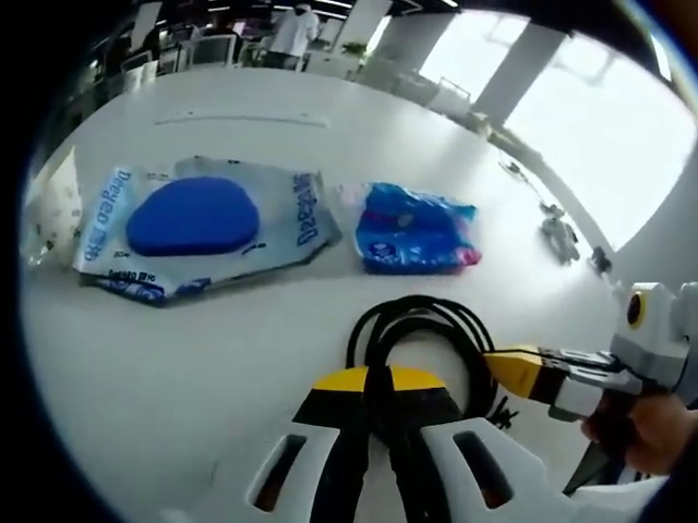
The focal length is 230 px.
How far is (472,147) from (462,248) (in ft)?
2.098

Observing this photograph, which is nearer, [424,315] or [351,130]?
[424,315]

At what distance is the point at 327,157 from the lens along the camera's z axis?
249mm

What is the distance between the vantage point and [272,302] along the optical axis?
13.0 centimetres

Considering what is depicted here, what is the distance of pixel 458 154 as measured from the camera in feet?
1.640

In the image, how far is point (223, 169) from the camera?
0.155 m

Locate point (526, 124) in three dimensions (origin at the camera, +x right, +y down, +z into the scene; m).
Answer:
(1.596, -1.486, 1.645)

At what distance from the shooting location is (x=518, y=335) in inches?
7.87

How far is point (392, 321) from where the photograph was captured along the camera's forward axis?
15.3cm

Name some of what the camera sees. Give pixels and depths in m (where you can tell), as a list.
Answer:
- white table (184, 348): 0.091 m
- crumpled white wrapper (44, 222)

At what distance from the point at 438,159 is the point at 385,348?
388 millimetres

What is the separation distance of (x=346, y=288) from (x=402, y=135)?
38.5cm

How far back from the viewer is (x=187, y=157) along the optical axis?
0.166 metres

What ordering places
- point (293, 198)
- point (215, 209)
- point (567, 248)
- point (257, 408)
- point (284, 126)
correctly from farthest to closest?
point (567, 248) → point (284, 126) → point (293, 198) → point (215, 209) → point (257, 408)

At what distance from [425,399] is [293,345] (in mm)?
79

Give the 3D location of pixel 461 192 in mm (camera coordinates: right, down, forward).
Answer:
(147, -124, 343)

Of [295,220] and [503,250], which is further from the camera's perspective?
[503,250]

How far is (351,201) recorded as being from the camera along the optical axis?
0.214 m
